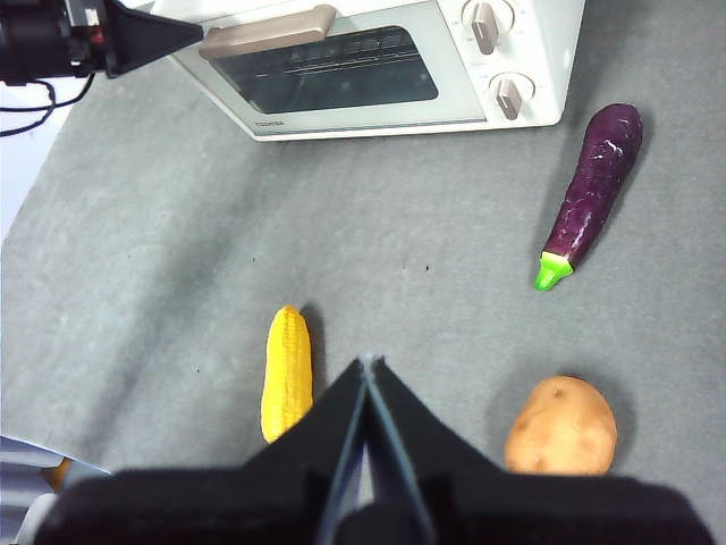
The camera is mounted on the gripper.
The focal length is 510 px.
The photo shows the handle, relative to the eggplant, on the left.
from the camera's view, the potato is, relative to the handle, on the right.
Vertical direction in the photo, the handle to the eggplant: down.
